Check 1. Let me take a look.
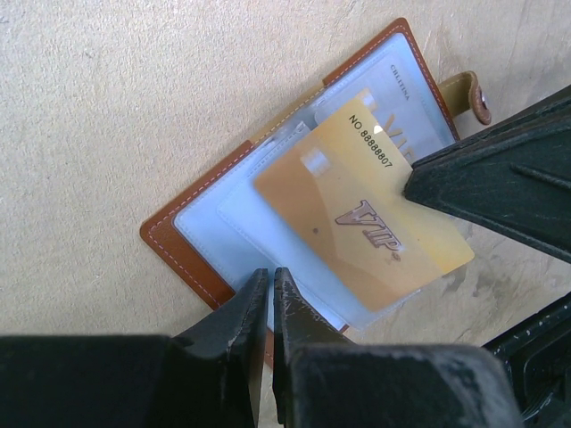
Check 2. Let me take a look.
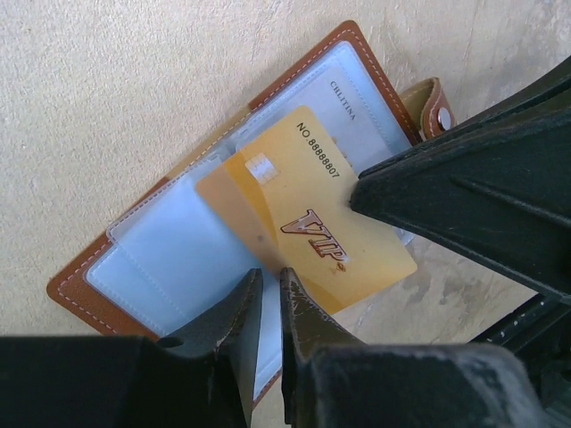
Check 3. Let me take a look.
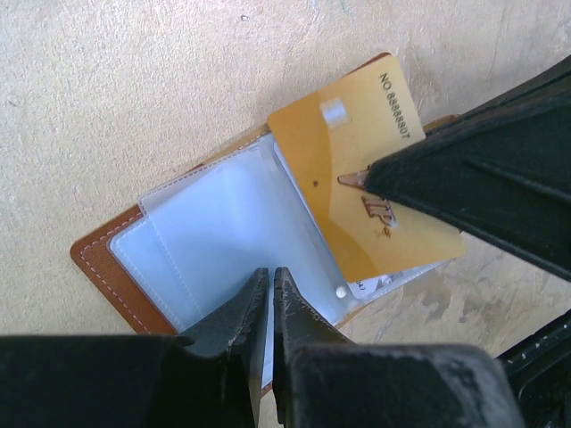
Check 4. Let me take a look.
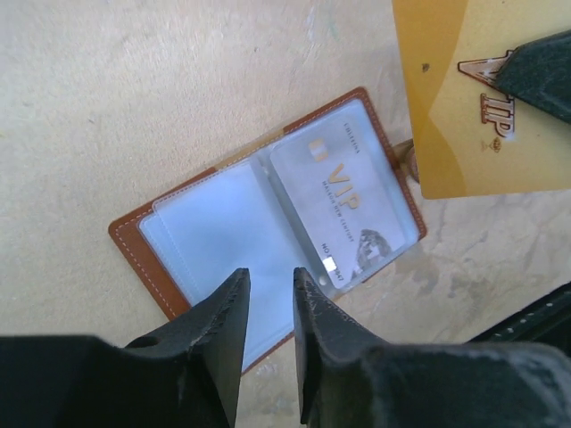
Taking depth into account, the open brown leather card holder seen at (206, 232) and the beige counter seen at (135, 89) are 76 mm apart.
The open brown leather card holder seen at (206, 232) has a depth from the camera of 170 mm.
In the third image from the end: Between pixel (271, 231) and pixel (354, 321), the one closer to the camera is pixel (271, 231).
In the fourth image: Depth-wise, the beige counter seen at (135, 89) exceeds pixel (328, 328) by 81 mm.
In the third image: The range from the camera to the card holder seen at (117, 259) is 130 mm.
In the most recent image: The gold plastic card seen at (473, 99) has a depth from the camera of 115 mm.
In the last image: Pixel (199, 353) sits 67 mm from the camera.
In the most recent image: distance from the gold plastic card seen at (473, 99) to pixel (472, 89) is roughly 3 mm
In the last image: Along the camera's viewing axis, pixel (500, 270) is 263 mm out.
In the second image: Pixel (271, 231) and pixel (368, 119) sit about 67 mm from each other.
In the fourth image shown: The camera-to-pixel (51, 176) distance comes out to 153 mm.
